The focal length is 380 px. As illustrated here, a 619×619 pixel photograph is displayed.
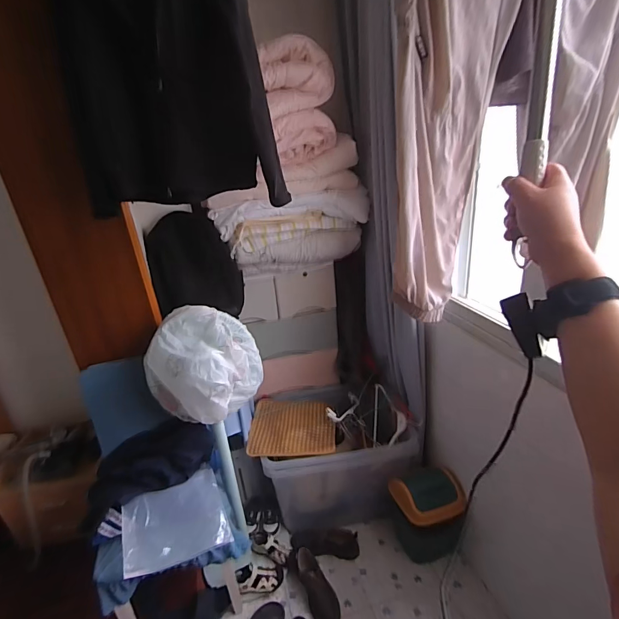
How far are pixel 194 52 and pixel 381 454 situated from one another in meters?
1.59

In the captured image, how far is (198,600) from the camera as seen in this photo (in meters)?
1.44

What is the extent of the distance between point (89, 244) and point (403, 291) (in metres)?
1.15

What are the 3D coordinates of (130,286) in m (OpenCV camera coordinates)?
(-0.671, -0.082, 1.400)

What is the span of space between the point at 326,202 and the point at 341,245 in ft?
0.67

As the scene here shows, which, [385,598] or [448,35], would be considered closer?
[448,35]

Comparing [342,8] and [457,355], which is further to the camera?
[342,8]

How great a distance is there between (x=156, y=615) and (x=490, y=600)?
4.271ft

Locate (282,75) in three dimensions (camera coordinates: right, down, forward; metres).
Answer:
(-0.101, -0.828, 1.407)

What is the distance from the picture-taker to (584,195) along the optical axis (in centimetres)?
77.8

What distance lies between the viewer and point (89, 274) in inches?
53.18

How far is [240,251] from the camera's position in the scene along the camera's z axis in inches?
64.44

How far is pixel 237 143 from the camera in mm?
1156

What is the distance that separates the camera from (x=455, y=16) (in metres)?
0.57

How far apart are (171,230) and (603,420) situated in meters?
1.54

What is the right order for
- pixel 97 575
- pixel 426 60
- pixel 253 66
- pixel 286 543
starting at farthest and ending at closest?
pixel 286 543 > pixel 97 575 > pixel 253 66 > pixel 426 60

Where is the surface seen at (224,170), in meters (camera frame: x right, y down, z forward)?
(-0.266, -0.423, 1.187)

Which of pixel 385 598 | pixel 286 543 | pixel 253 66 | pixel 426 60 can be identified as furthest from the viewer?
pixel 286 543

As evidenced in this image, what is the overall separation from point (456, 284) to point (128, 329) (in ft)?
4.13

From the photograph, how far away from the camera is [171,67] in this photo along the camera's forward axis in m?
1.01

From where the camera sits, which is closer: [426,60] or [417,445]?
[426,60]

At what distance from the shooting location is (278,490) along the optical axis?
169.5 centimetres

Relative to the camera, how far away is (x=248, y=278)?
174.2 cm
